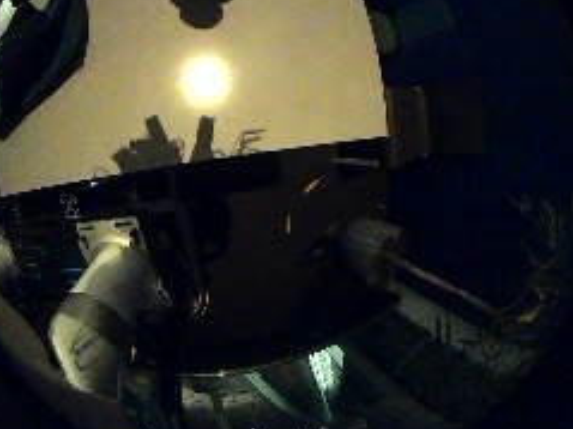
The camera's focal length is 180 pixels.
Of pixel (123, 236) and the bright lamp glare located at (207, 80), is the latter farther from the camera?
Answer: No
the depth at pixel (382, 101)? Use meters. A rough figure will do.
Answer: 0.29 meters
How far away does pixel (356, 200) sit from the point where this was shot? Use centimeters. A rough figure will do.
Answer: 146 centimeters
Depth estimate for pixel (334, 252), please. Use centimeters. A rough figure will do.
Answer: 147 centimeters
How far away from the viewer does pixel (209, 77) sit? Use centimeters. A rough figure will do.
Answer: 17 centimeters
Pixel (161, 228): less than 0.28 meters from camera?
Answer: No
